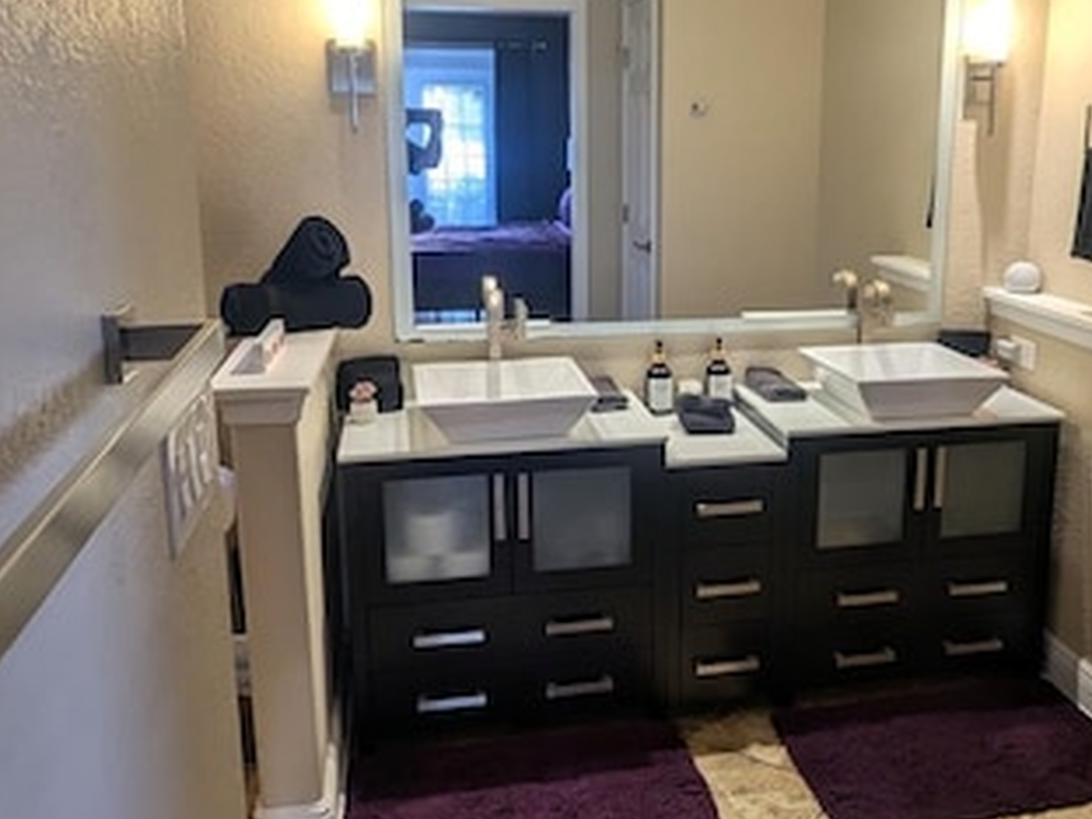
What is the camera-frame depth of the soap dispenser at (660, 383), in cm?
292.6
